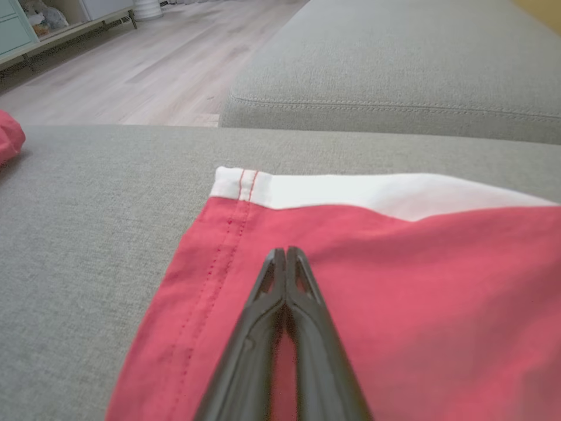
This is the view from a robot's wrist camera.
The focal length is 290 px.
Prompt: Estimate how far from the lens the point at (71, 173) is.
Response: 22.0 centimeters

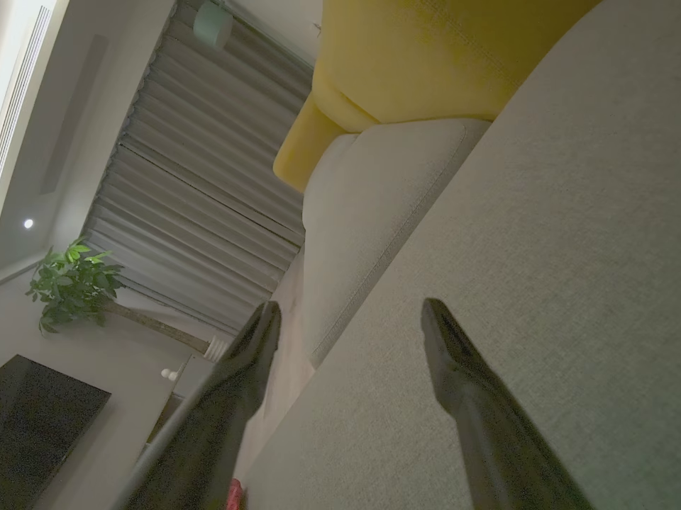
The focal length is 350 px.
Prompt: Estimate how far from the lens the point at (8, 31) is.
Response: 215.6 centimeters

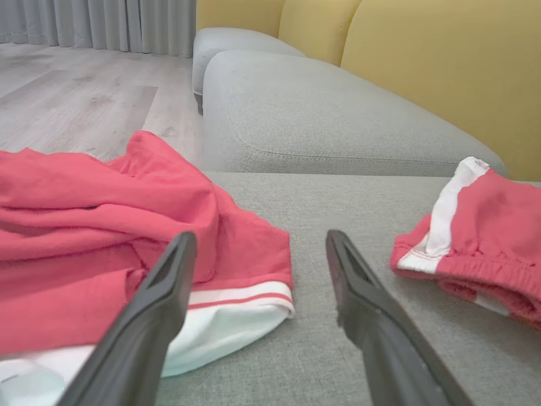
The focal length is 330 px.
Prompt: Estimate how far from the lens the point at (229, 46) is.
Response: 156.4 centimeters

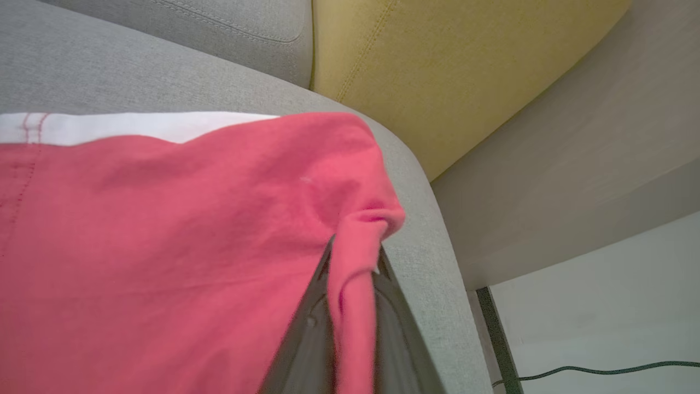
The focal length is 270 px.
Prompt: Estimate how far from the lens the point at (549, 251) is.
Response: 50.8 centimeters

